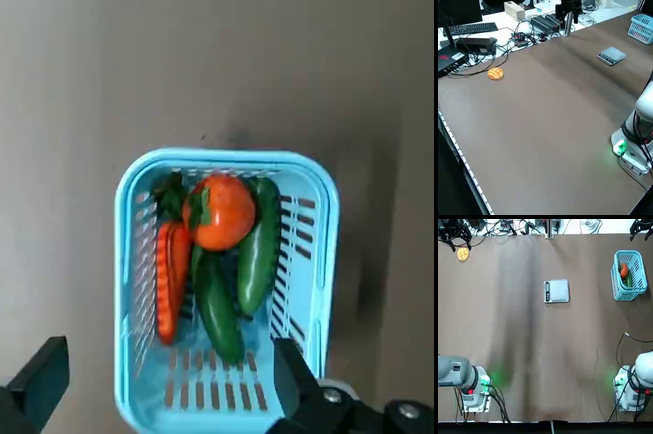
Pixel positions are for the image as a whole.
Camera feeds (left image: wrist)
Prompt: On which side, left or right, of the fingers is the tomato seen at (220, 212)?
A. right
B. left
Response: A

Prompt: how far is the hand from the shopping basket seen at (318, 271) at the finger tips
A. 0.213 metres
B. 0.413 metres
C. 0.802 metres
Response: A

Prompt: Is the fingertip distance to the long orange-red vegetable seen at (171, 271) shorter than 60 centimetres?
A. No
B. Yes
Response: B

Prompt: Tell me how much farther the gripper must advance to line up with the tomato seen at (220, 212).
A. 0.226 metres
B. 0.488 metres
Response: A

